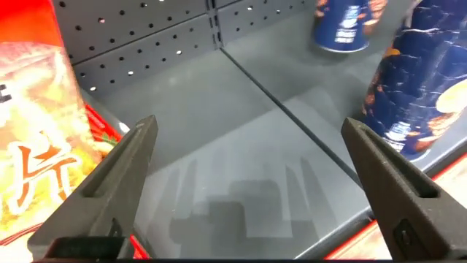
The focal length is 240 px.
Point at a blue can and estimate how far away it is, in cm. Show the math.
Position in the image: (343, 15)
Endpoints: (314, 26), (364, 26)
Span in the image = 364 - 314 = 50 px
Physical span: about 5.2 cm
Distance from the camera = focal length * physical span / span in the image = 240 * 5.2 / 50 = 25.0 cm
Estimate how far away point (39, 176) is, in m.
0.142
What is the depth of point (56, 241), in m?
0.064
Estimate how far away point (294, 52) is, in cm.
32.9
